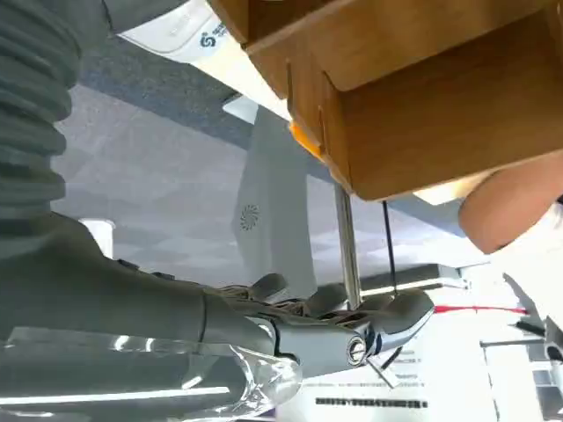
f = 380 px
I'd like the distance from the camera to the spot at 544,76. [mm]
142 millimetres
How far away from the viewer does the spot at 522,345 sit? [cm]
505.2 centimetres
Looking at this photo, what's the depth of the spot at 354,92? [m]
0.193 metres
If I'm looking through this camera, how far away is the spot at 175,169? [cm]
211.3 centimetres
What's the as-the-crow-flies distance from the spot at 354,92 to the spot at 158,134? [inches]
67.7 inches
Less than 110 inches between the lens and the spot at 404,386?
no
